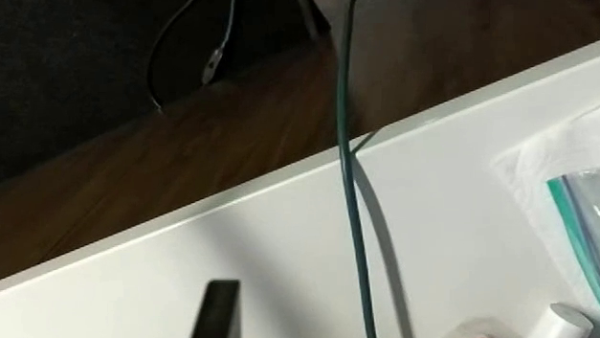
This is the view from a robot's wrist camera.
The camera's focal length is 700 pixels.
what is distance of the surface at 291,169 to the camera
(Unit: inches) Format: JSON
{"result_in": 22.9}
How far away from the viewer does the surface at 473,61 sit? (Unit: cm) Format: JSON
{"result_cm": 64.0}
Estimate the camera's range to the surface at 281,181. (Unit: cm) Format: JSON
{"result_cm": 57.0}
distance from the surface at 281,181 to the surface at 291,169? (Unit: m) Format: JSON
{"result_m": 0.017}
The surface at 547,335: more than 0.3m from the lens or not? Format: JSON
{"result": true}
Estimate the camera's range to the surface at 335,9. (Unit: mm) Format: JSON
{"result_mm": 1398}
